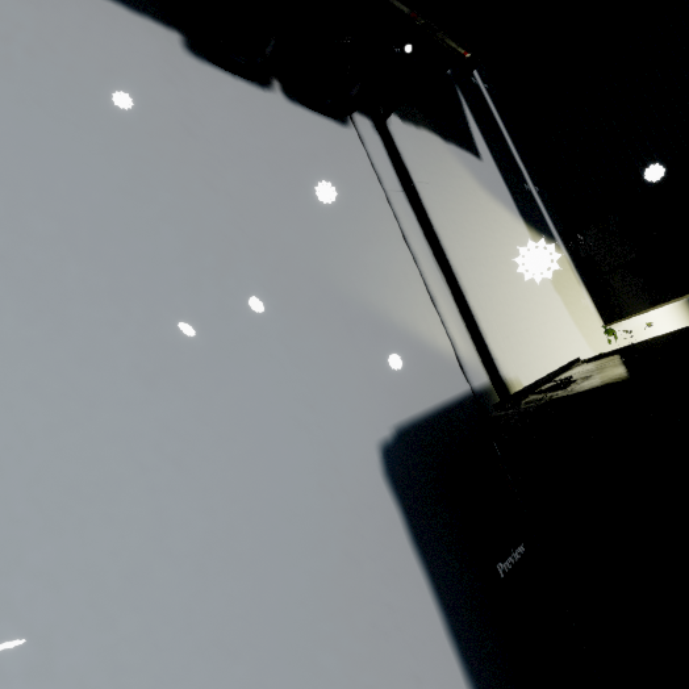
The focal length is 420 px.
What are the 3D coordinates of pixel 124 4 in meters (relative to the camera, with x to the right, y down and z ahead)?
(-2.33, -3.58, 4.43)

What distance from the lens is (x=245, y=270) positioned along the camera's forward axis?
4139 millimetres

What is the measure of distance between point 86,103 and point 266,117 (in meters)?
2.07

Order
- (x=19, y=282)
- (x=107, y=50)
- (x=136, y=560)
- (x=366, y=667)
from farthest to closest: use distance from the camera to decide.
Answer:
(x=107, y=50) → (x=366, y=667) → (x=19, y=282) → (x=136, y=560)

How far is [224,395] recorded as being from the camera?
11.5 ft

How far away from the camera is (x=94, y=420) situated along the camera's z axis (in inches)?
112

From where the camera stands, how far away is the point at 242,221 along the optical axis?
4.34 meters

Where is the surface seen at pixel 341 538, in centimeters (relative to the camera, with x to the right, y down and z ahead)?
(-4, 174, 371)

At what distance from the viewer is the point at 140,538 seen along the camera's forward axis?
2.75 meters

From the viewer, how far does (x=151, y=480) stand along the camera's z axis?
2.94m

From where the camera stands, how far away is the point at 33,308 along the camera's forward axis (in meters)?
2.86

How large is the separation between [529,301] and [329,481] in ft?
16.1

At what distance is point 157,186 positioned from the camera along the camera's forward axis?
152 inches

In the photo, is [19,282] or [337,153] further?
[337,153]

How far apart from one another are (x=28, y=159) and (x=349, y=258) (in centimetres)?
323

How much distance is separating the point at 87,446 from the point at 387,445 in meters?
2.81

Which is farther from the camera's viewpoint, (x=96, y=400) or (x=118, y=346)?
(x=118, y=346)

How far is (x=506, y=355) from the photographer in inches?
235

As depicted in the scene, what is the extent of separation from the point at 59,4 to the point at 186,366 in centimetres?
370

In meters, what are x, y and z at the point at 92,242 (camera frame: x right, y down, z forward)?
(-2.04, -0.82, 3.30)

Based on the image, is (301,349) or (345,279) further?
(345,279)

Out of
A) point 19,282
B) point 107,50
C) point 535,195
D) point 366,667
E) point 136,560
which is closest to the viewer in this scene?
point 136,560

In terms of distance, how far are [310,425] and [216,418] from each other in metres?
0.93
